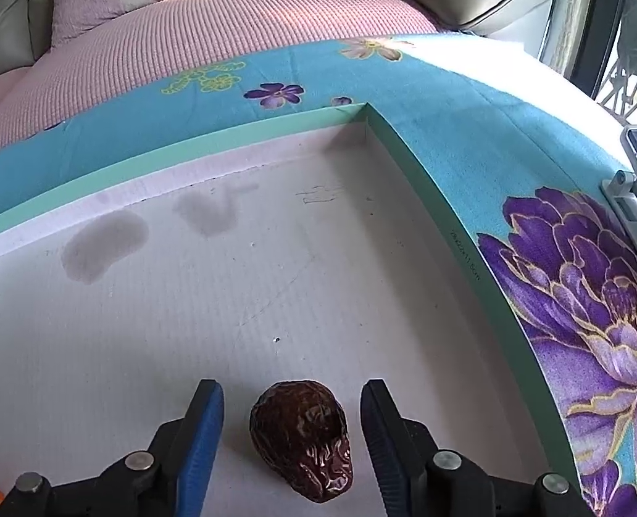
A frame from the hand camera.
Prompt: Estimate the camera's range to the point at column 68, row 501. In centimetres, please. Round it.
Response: That's 6 cm.

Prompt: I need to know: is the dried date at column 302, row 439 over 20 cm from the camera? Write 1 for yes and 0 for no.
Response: 0

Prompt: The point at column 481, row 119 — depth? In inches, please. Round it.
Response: The depth is 10 in.

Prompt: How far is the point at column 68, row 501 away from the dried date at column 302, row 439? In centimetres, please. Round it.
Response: approx 7 cm

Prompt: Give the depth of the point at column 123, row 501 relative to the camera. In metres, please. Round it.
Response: 0.06 m from the camera.

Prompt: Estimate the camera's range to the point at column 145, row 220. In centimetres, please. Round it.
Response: That's 21 cm.

